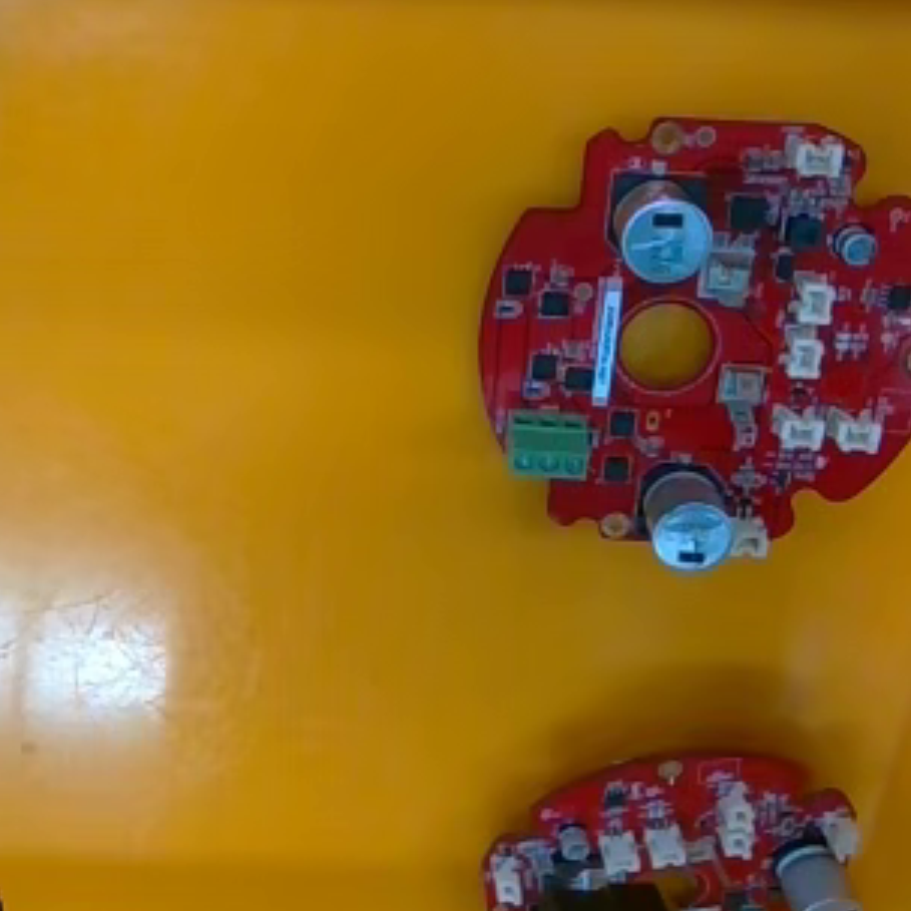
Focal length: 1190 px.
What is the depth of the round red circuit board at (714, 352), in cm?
23.3
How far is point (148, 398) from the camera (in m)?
0.25
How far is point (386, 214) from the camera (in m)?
0.23
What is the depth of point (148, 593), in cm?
26.8
